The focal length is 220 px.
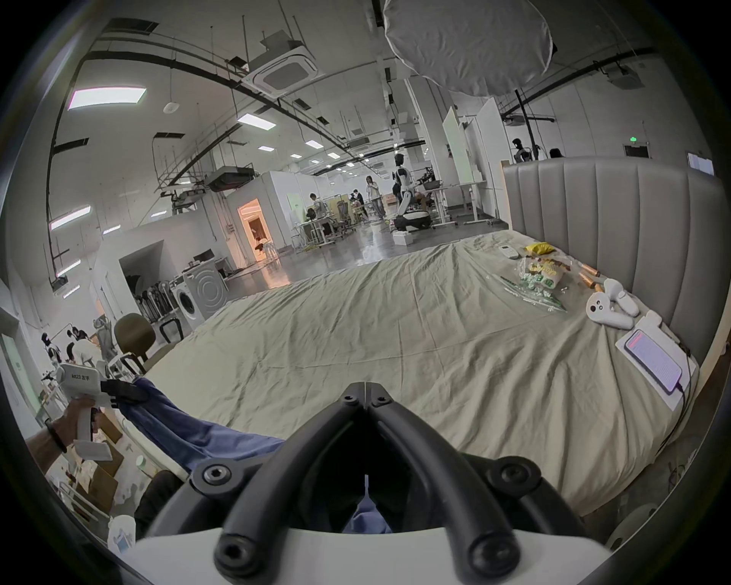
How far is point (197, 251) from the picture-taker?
6.003 meters

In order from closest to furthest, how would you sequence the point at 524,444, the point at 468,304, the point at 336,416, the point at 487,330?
1. the point at 336,416
2. the point at 524,444
3. the point at 487,330
4. the point at 468,304

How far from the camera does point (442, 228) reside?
12.146 ft

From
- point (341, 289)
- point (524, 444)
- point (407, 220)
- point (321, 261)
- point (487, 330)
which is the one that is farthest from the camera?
point (321, 261)

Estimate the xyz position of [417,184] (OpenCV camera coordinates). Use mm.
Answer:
(976, -2026, 3640)

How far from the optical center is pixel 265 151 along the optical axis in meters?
6.297

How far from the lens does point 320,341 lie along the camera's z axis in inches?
23.31

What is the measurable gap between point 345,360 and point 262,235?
8.090m

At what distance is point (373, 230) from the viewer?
564.0 centimetres

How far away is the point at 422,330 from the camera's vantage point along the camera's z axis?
0.507 m

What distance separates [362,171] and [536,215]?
7121mm

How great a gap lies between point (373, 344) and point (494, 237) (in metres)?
0.861

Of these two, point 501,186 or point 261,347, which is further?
point 501,186

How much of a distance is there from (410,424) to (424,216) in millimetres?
4174

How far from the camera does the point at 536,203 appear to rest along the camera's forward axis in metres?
0.662

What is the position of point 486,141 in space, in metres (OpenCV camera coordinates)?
(1.747, -2.191, 2.299)

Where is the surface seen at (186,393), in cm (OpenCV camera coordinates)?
(-60.4, 34.0, 50.9)

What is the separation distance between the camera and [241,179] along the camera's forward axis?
235.59 inches

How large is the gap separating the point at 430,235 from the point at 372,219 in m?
3.949

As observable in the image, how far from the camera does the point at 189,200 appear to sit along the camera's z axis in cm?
548.9

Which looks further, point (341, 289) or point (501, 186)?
point (501, 186)

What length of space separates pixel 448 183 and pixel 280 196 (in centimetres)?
536.3

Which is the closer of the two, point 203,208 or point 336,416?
point 336,416
